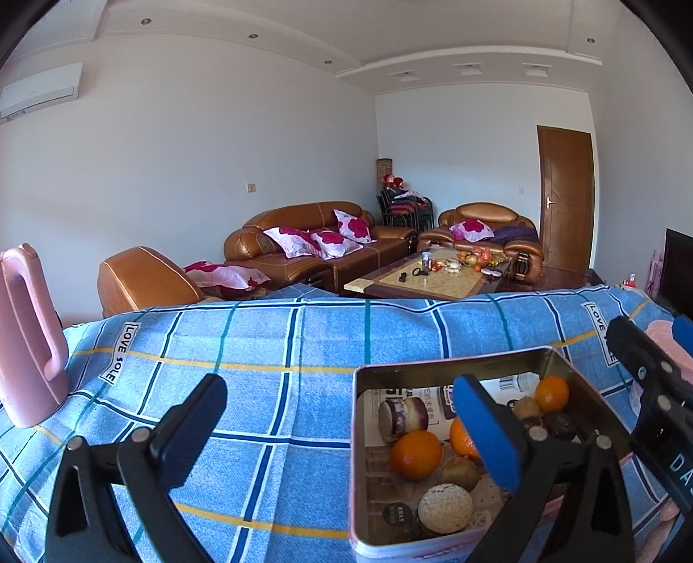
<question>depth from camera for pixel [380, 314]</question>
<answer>Around 29.1 cm.</answer>
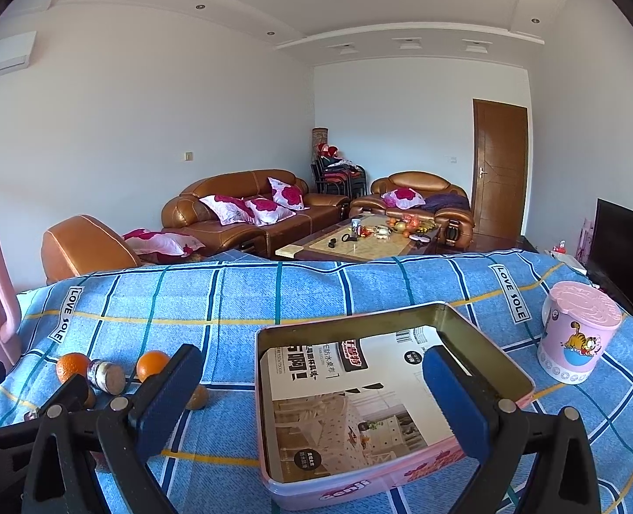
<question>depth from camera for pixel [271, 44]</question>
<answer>Around 297.4 cm.</answer>
